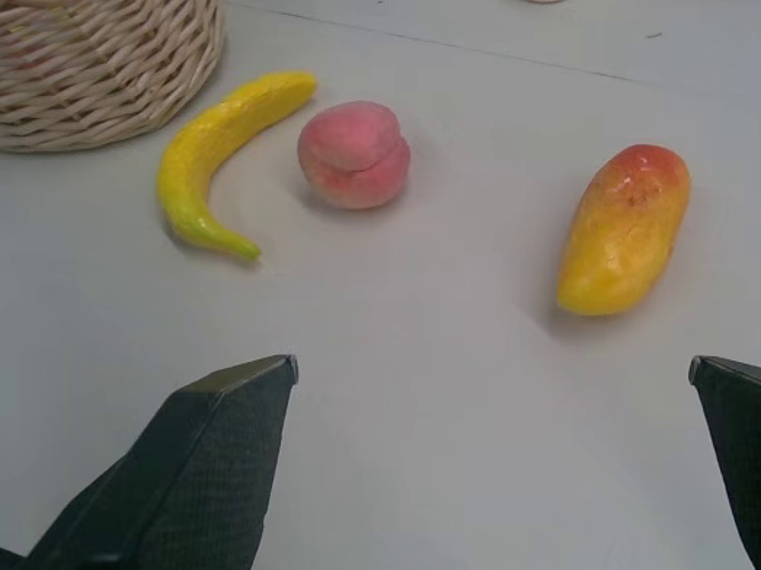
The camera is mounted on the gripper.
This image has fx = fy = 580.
Going straight to the banana from the mango, does the wrist move toward the image's left or right side?
left
Would turning the camera right reduce the error in centring the banana?
no
Suppose the lens faces north horizontally: is the mango more to the west or east of the image centre?
east
